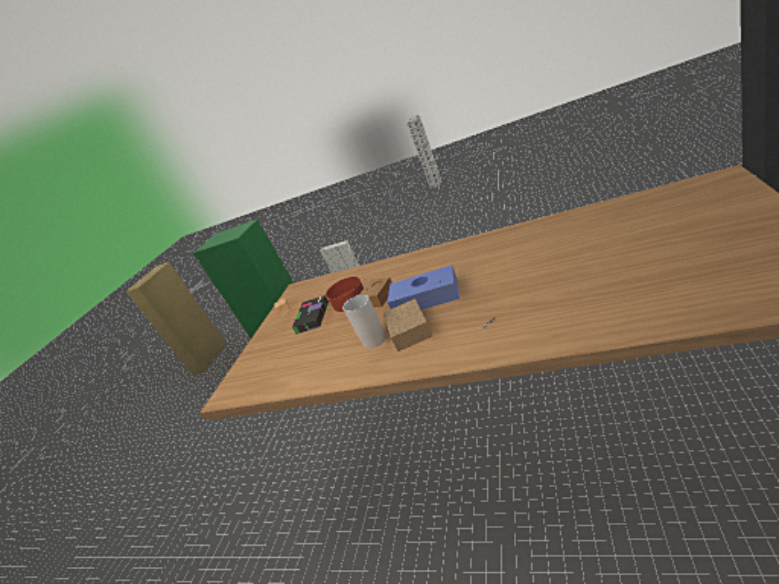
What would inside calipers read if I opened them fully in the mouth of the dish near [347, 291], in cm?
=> around 10.0 cm
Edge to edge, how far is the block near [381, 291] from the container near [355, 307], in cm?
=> around 10.7 cm
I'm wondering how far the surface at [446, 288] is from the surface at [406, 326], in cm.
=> around 14.3 cm
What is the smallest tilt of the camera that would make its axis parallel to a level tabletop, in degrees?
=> around 27°
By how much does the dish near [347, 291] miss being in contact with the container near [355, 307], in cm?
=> around 16.0 cm
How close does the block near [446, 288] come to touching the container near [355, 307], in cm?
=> around 5.4 cm
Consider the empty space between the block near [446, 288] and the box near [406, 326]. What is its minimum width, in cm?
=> around 1.1 cm
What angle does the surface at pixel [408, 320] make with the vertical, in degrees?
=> around 89°
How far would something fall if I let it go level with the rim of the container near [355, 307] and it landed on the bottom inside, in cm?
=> around 10.4 cm
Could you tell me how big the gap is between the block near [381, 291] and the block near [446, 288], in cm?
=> around 2.8 cm
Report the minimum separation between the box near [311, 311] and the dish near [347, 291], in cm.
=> around 2.0 cm
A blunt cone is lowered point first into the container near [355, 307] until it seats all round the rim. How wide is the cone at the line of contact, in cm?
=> around 5.8 cm
